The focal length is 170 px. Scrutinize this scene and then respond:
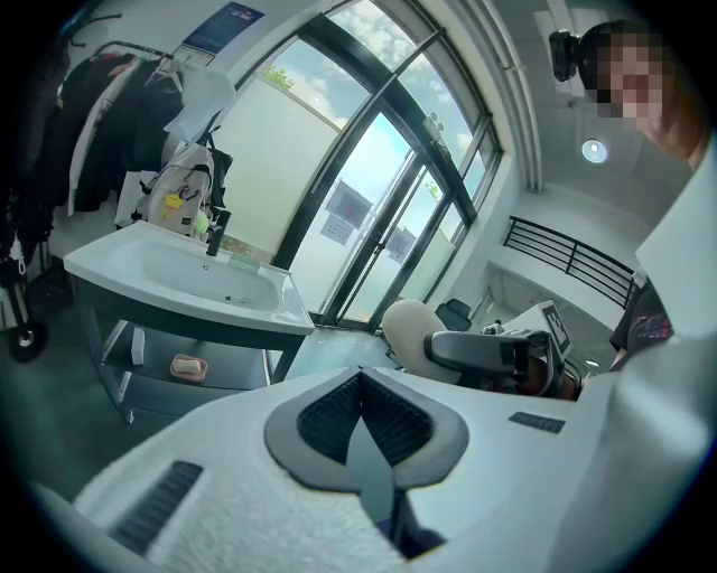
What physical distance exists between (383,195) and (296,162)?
940 mm

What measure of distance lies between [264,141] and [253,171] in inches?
9.99

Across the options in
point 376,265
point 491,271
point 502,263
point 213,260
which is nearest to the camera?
point 213,260

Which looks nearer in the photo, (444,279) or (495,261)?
(444,279)

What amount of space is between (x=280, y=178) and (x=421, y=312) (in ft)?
4.922

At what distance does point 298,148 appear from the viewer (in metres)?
1.105

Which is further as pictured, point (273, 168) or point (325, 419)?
point (273, 168)

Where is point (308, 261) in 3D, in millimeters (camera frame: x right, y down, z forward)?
(-488, -230, 1614)

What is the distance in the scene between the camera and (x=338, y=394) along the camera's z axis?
80 mm

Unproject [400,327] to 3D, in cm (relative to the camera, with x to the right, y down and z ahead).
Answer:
(3.6, 3.6, 13.8)

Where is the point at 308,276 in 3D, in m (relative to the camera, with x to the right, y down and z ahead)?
(-0.513, -0.080, 1.704)

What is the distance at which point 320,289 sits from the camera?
6.091 feet

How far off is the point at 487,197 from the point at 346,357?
3.703 meters

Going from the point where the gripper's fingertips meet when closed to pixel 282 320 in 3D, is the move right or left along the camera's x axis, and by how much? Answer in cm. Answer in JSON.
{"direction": "left", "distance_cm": 21.7}

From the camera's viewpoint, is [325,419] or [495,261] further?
[495,261]

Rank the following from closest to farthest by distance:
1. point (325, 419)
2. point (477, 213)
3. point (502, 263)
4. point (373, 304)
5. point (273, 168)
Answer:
1. point (325, 419)
2. point (273, 168)
3. point (373, 304)
4. point (477, 213)
5. point (502, 263)

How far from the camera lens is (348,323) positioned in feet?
7.379

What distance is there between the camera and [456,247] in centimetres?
282.1

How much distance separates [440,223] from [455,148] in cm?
120.2

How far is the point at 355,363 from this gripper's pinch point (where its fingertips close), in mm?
1840

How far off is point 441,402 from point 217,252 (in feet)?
2.598

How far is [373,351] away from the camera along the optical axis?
214.5cm

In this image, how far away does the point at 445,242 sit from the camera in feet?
8.570

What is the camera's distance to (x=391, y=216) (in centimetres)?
180.4

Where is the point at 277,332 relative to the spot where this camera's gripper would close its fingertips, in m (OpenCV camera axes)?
(-0.236, 0.083, 0.330)

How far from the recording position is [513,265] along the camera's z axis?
296.9 cm

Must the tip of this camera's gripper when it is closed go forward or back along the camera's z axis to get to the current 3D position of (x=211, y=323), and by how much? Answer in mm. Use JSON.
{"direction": "forward", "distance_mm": 215}
